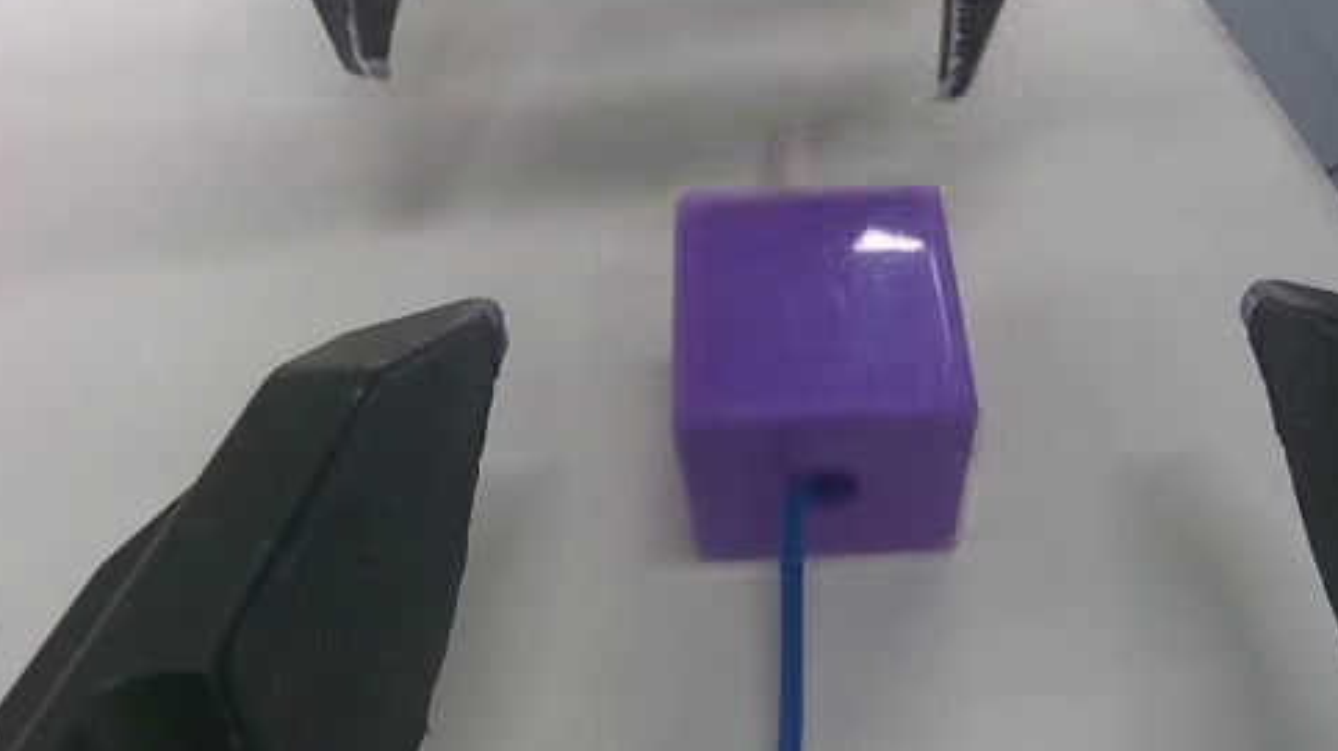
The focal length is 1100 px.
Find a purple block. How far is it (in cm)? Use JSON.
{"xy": [818, 314], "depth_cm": 10.6}
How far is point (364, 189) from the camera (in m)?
0.158
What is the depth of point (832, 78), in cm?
17.2
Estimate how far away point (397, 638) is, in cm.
7.4
